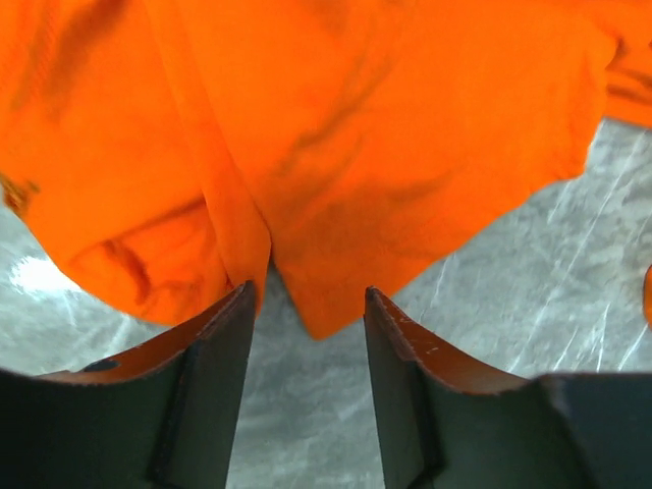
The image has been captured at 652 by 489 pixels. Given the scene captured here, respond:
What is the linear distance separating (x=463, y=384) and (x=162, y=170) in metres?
0.129

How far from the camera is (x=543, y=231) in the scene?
213mm

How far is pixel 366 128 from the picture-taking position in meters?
0.163

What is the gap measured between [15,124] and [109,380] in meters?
0.123

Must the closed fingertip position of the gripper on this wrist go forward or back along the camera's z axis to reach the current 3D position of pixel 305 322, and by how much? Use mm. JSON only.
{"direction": "forward", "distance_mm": 32}

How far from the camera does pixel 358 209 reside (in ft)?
0.568

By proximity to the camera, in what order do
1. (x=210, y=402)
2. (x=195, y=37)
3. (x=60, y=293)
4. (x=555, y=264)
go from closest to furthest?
1. (x=210, y=402)
2. (x=195, y=37)
3. (x=60, y=293)
4. (x=555, y=264)

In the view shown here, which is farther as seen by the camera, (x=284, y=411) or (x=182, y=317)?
(x=284, y=411)

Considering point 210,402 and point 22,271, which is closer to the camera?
point 210,402

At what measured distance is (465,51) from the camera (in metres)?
0.164

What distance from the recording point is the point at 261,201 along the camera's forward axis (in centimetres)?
15.0

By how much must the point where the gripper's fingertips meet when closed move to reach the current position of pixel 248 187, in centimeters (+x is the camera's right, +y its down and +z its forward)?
(-2.2, -3.9, -0.3)

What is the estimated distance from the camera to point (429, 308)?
20.3 centimetres

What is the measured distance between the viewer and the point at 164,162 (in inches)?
5.87

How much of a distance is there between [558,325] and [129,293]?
0.738ft

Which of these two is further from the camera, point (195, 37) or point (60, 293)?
point (60, 293)

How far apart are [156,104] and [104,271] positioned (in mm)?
65

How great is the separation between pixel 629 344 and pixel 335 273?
20.4cm

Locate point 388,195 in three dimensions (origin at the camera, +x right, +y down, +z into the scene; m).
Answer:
(0.028, -0.023, 0.176)

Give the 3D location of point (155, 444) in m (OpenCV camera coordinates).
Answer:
(-0.028, 0.033, 0.066)

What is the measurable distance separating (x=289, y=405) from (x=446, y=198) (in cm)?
12.4

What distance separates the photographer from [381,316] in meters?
0.111

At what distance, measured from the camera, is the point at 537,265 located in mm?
216

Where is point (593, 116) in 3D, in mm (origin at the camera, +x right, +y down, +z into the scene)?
(123, -60, 180)

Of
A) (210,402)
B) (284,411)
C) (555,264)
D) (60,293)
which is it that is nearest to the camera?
(210,402)

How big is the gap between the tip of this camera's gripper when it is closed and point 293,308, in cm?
3.6

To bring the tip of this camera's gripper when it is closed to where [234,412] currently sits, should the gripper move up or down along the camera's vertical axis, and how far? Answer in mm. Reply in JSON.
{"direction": "down", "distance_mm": 32}
